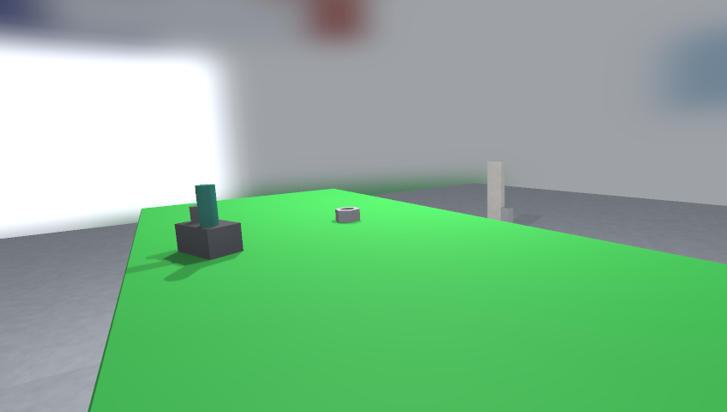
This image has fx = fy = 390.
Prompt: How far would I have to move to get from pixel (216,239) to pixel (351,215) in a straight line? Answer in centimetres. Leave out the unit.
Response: 24.7

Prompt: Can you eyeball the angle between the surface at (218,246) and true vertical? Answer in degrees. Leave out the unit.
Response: 0

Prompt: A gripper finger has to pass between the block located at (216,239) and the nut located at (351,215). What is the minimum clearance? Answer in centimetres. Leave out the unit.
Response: 19.9

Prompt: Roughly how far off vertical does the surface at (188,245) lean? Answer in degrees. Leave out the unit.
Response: 0

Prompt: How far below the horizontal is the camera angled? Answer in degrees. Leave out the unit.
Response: 9

